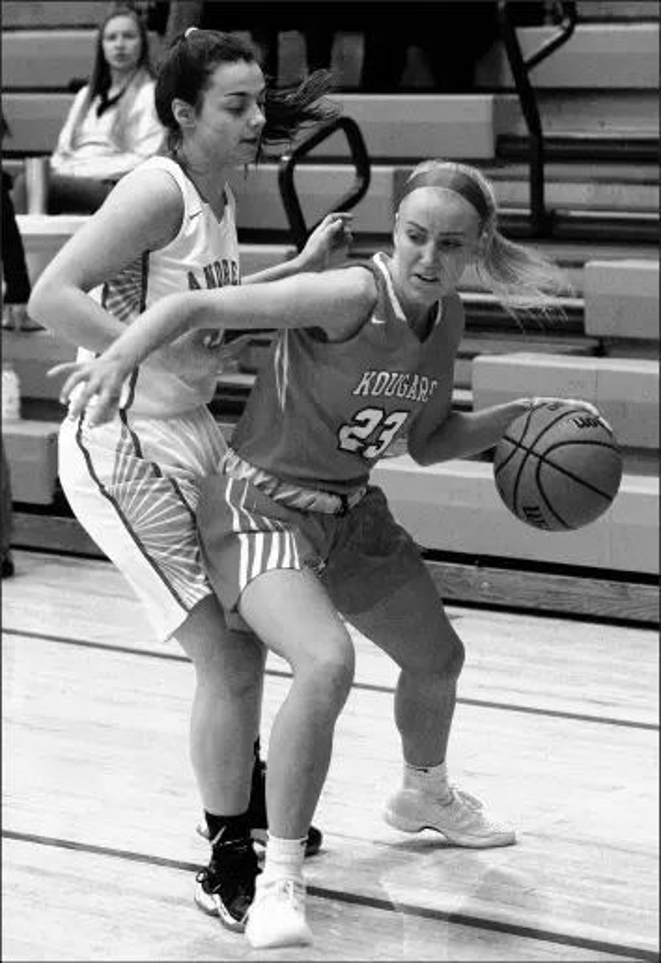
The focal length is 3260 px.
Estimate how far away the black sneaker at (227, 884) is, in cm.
500.4
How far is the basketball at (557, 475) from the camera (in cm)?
533.9
